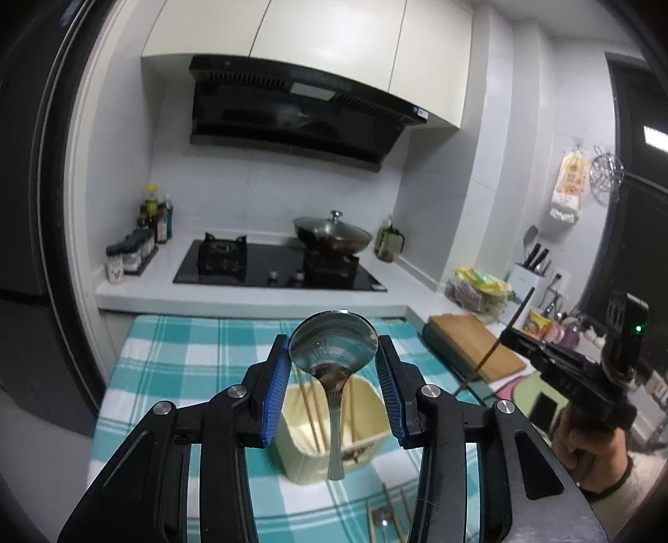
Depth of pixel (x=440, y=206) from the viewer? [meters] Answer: ~1.030 m
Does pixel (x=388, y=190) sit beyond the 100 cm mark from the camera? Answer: yes
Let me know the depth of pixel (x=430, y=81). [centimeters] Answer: ~74.9 cm
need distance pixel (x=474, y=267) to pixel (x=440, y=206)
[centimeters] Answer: ~32.3 cm
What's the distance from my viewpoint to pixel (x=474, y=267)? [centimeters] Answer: ~105.6 cm
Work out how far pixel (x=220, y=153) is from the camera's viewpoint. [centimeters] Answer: ~97.0 cm
